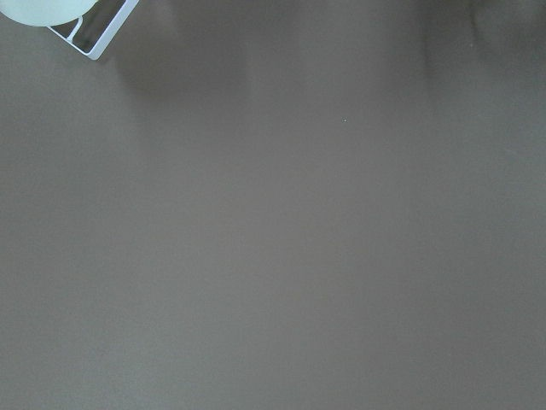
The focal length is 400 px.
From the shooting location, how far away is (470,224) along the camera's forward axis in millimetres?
356

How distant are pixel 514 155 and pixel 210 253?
0.944 ft

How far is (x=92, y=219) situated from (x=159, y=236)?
0.066 meters

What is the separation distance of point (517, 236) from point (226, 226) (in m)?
0.262

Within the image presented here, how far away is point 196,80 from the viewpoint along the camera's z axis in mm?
367

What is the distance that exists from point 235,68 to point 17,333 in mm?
326

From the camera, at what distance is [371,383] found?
0.362 meters

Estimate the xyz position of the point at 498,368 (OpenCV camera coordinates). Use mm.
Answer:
(203, 145, 356)

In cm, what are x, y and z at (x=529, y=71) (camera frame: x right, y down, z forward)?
(22.8, -12.1, 35.2)

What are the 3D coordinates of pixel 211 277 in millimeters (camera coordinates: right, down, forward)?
(-58, 65, 369)

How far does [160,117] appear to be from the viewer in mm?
369

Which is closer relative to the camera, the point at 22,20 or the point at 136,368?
the point at 22,20

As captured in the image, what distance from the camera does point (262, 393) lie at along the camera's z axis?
1.205 ft

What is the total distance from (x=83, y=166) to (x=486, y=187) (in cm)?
37.1

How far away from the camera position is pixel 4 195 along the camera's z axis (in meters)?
0.378

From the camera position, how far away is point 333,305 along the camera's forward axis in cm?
36.3

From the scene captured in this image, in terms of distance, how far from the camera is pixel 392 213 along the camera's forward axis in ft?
1.180

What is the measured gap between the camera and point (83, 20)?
1.187ft

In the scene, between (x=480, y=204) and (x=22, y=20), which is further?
(x=480, y=204)

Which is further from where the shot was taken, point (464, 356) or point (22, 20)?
point (464, 356)

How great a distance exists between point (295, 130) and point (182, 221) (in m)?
0.135
